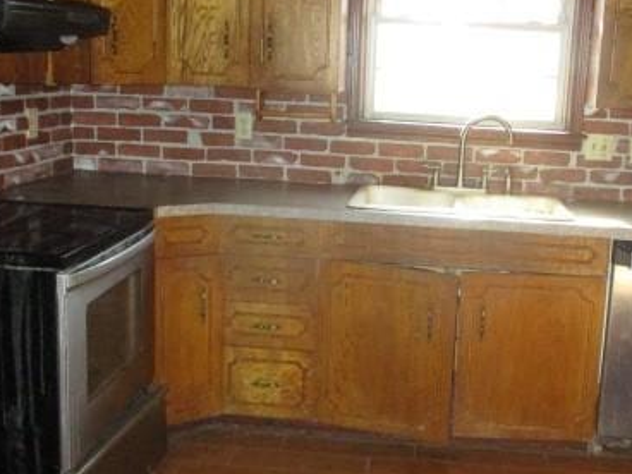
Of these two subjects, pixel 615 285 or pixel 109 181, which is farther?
pixel 109 181

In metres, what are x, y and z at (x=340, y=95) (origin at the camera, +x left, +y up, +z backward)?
(-0.11, 0.59, -3.64)

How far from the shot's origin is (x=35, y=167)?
139 inches

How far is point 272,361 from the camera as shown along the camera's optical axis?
3.30 m

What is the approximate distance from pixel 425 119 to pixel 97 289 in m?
1.65

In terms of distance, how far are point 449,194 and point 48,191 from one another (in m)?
1.53

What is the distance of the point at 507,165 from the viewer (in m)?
3.55

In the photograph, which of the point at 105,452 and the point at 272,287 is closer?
the point at 105,452

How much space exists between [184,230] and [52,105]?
3.01 feet

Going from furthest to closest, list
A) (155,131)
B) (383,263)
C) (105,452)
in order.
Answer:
(155,131) → (383,263) → (105,452)

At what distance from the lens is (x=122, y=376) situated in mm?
2817

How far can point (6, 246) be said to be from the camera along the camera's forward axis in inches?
96.5

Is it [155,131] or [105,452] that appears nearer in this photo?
[105,452]

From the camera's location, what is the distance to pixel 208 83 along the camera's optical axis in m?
3.50

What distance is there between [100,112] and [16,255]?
5.02 feet

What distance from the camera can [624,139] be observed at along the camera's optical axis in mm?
3477

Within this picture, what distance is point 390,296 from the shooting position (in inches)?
124

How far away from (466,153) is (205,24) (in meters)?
1.16

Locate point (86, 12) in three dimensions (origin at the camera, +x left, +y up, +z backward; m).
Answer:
(0.71, 0.70, -2.81)

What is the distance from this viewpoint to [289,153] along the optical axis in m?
3.72

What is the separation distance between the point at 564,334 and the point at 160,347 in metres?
1.45

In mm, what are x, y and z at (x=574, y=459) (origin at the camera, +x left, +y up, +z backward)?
(-956, -824, -3154)

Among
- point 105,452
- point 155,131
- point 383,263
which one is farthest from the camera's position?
point 155,131
